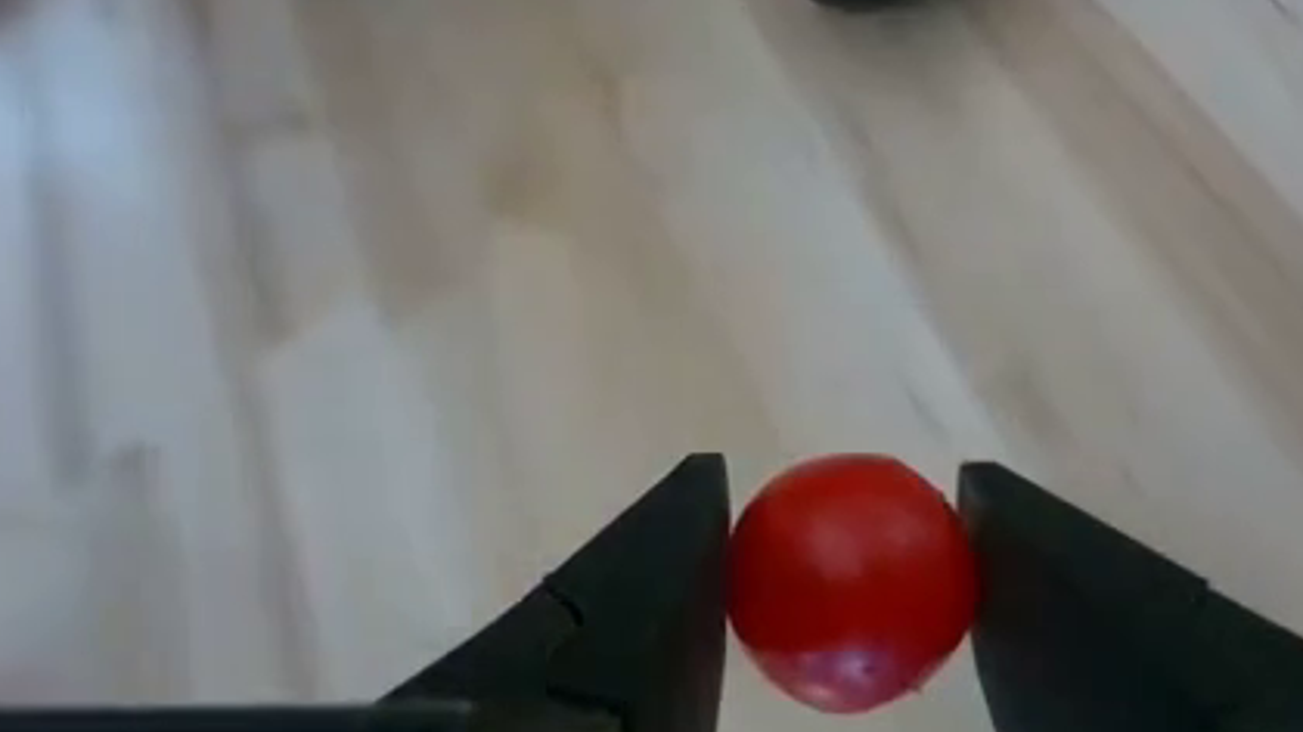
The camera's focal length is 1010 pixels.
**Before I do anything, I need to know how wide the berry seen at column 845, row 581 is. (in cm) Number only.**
2.4

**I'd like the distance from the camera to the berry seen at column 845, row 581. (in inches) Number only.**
3.5

